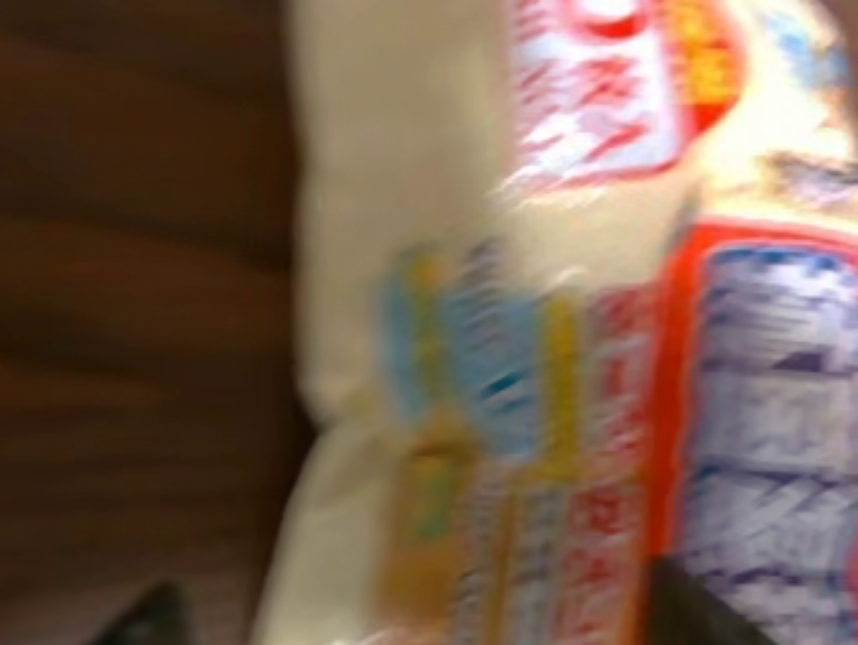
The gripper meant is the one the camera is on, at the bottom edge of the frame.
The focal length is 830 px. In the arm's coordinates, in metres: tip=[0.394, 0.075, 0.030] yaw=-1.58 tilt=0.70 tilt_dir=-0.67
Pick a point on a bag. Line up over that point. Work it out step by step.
Bag: pixel (607, 363)
Spot straight below the gripper: (279, 583)
Offset right in the picture: about 0.029 m
Offset up in the picture: about 0.032 m
Picture right, in the arm's axes = (cos(yaw), sin(yaw)) = (cos(-1.58), sin(-1.58)) = (-0.009, -1.000)
Picture up, in the arm's axes = (-sin(yaw), cos(yaw)) = (1.000, -0.009)
Move = offset right * picture right + offset up * picture up = 0.029 * (-0.009, -1.000) + 0.032 * (1.000, -0.009) = (0.032, -0.029) m
Goal = tip + move = (0.394, 0.075) + (0.032, -0.029) = (0.426, 0.046) m
Length of the move = sqrt(0.032^2 + (-0.029)^2) = 0.043 m
Lined up before the move (within 0.02 m)? 0.043 >= 0.02, so no
